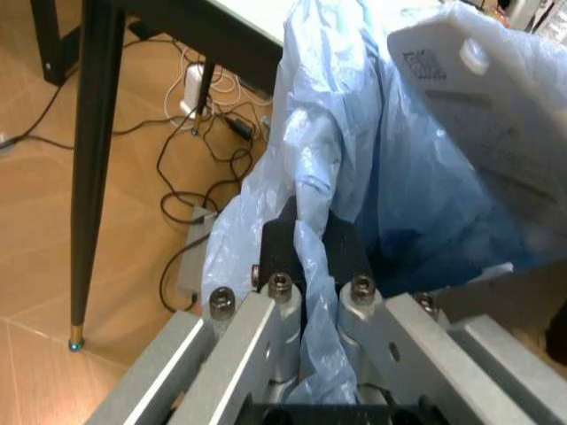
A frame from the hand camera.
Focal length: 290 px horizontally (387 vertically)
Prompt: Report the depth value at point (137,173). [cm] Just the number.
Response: 103

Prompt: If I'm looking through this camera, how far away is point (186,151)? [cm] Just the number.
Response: 116

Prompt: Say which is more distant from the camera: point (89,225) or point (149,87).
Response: point (149,87)

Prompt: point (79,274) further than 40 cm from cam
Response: Yes

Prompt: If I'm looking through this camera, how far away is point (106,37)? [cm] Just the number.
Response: 33

